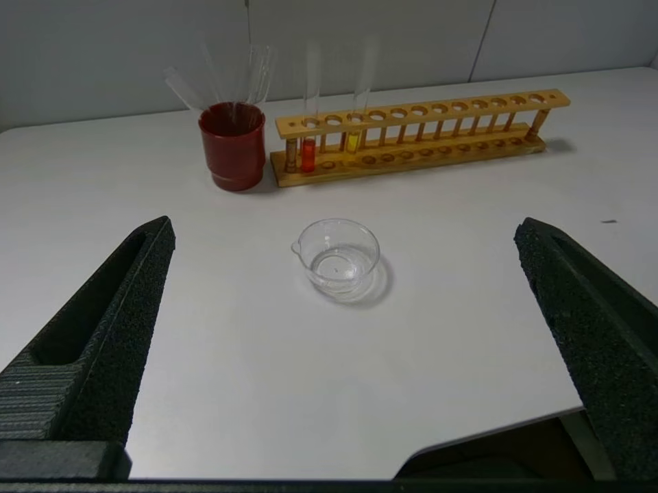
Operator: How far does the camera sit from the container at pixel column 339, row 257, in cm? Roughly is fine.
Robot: approx. 51 centimeters
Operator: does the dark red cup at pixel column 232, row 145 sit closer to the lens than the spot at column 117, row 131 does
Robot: yes
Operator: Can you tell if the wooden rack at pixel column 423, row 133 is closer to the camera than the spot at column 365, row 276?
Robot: no
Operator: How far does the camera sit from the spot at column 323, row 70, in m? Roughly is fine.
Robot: approx. 0.72 meters
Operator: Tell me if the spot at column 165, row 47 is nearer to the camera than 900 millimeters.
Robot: yes
